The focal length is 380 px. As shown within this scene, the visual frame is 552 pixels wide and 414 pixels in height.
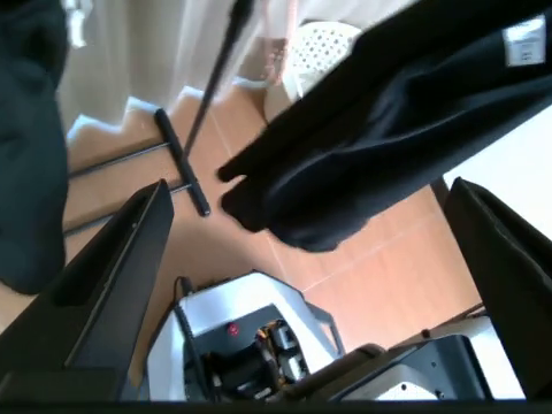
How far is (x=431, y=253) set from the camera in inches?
63.41

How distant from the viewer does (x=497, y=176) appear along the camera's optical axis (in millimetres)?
1440

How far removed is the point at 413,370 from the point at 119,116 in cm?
115.6

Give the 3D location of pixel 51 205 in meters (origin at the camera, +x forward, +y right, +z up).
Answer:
(0.548, -0.322, 0.003)

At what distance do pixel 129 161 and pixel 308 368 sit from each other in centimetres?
87.2

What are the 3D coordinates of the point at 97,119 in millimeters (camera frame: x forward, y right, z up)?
(1237, -580, 287)

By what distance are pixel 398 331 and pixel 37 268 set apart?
4.259ft

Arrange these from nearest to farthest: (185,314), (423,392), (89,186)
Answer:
(423,392) → (185,314) → (89,186)

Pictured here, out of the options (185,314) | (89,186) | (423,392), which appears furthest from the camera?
(89,186)

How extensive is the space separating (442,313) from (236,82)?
1253 millimetres

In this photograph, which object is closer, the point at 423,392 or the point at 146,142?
the point at 423,392

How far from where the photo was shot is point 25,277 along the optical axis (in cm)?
50.0

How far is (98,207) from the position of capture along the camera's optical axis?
1.21 meters

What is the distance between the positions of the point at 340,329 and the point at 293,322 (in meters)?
0.37

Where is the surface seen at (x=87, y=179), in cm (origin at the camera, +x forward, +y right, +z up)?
(121.9, -60.0, 8.7)

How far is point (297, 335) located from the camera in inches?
42.64

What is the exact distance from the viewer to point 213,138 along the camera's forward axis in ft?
4.59

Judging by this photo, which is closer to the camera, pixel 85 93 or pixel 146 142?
pixel 85 93

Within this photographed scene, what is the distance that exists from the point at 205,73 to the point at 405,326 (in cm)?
120.4

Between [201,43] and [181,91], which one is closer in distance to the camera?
[201,43]

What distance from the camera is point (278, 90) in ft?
4.21

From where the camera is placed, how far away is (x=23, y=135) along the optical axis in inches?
17.66

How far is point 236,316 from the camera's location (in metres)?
1.03
